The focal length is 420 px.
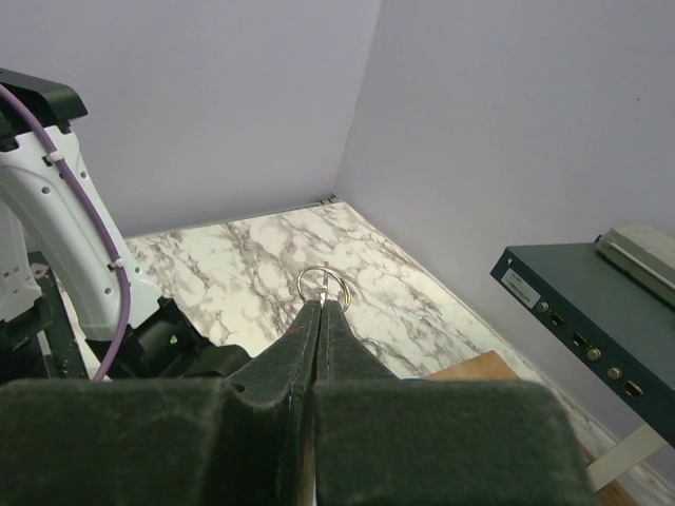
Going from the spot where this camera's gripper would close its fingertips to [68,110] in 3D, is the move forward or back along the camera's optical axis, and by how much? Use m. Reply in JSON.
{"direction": "forward", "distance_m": 0.179}

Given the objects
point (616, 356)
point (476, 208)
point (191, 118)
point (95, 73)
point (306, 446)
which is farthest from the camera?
point (476, 208)

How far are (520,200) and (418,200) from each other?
0.249m

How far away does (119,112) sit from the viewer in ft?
2.314

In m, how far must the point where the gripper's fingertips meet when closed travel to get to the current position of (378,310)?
0.703

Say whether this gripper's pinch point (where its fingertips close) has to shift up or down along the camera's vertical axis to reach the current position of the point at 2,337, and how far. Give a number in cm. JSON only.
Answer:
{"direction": "down", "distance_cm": 7.3}

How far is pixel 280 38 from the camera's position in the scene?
2.650 feet

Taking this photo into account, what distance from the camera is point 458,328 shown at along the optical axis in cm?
85.9

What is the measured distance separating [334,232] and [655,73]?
670 mm

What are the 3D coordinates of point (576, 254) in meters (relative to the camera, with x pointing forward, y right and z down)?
(0.550, 0.316, -0.001)

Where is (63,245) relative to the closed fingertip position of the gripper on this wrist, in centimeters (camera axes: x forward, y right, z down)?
(17.7, -21.4, -2.8)

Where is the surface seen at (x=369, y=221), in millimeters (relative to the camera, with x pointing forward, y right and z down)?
(1115, 79, -89)

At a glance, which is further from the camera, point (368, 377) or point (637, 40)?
point (637, 40)

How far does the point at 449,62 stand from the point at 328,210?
458 mm

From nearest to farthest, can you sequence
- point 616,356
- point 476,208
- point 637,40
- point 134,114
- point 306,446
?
point 306,446, point 616,356, point 637,40, point 134,114, point 476,208

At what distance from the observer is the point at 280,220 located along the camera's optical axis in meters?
1.001

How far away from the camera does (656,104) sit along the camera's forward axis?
0.594 metres

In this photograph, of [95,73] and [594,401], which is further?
[594,401]

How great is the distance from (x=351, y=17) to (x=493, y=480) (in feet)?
3.291

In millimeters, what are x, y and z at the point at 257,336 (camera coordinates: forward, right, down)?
(710, -141, 140)

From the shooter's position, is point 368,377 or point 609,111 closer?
point 368,377

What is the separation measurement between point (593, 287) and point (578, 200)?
28.0 cm

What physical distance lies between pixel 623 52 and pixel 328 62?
55.7 cm

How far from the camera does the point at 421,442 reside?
3.1 centimetres

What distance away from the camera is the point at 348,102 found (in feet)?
3.363

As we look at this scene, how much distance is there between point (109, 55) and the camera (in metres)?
0.645

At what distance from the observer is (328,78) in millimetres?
941
